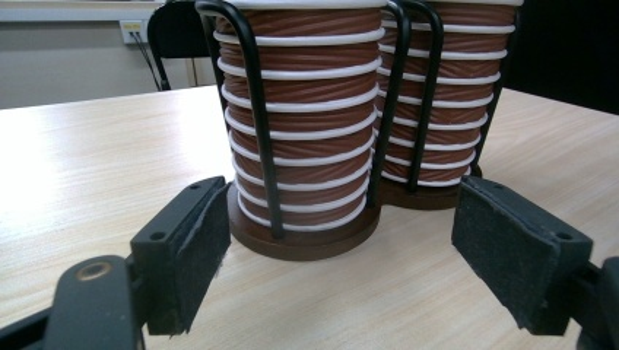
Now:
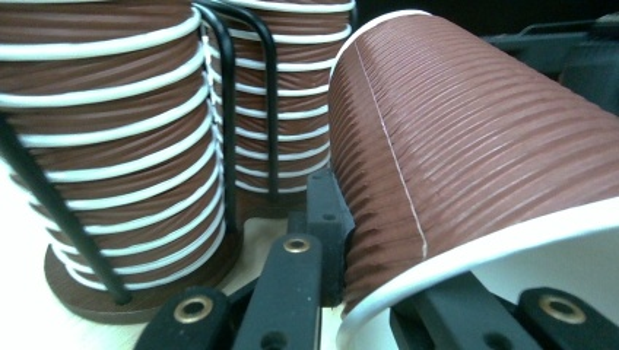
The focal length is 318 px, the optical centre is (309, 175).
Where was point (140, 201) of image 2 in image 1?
[315, 141]
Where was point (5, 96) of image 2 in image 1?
[258, 39]
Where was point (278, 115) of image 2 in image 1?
[432, 102]
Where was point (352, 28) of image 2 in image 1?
[516, 29]
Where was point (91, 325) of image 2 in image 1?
[250, 252]
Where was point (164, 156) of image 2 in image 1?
[341, 105]
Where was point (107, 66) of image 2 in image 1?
[324, 20]
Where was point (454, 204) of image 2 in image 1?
out of view
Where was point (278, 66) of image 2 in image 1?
[442, 53]
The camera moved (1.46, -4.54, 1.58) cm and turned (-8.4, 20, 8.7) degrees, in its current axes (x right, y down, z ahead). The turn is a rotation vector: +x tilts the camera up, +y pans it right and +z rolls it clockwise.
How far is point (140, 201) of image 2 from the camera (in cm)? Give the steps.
Same point in image 1: (315, 141)
Lens distortion: small
Corrected for the turn = (315, 141) rotated by (8.4, -20, -8.7) degrees = (189, 97)
Parallax in y = 97 − 201 = -104 px
Pixels from centre = 97 − 175 = -78 px
Depth = (focal length × move down − pixels from centre × move ahead) / parallax = (318 × (-4.54) − (-78) × 1.58) / (-104) = (-1443.72 − (-123.24)) / (-104) = -1320.48 / (-104) = 12.7 cm
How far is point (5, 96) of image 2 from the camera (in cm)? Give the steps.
Same point in image 1: (258, 39)
Lens distortion: small
Corrected for the turn = (258, 39) rotated by (8.4, -20, -8.7) degrees = (91, -25)
Parallax in y = -25 − 96 = -121 px
Pixels from centre = -25 − 175 = -200 px
Depth = (focal length × move down − pixels from centre × move ahead) / parallax = (318 × (-4.54) − (-200) × 1.58) / (-121) = (-1443.72 − (-316)) / (-121) = -1127.72 / (-121) = 9.3 cm
